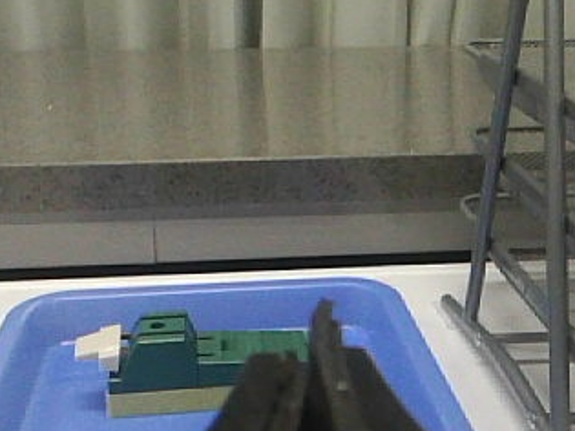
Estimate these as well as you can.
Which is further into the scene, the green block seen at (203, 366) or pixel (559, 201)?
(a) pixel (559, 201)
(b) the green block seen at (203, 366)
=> (b)
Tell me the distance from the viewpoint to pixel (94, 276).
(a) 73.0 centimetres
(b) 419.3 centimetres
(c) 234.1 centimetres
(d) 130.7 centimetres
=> (a)
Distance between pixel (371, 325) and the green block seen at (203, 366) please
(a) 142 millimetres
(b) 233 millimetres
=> (a)
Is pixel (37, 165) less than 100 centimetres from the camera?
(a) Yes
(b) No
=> (a)
